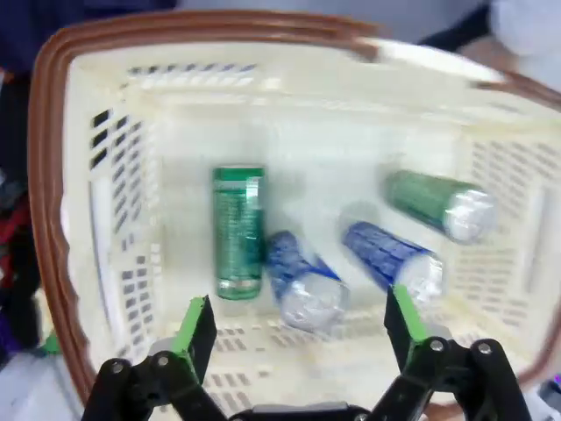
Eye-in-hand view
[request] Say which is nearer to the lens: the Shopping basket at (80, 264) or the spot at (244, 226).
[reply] The Shopping basket at (80, 264) is the nearer one.
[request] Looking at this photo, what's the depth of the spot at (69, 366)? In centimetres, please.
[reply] 13.3 cm, roughly.
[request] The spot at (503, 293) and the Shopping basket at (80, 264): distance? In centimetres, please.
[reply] It comes to 37.5 cm.
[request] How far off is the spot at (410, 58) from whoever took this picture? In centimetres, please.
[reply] Roughly 13.2 cm.
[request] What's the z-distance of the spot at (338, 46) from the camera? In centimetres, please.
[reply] Around 12.2 cm.
